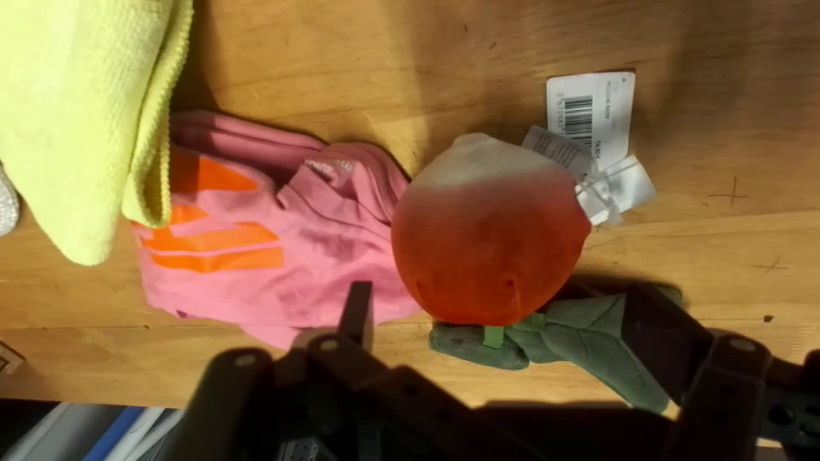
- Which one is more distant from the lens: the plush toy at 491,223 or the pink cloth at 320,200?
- I'd go with the pink cloth.
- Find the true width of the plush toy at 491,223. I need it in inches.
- The plush toy at 491,223: about 2.8 inches.
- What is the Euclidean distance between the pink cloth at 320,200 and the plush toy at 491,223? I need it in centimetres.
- Best guess: 8.0 centimetres.
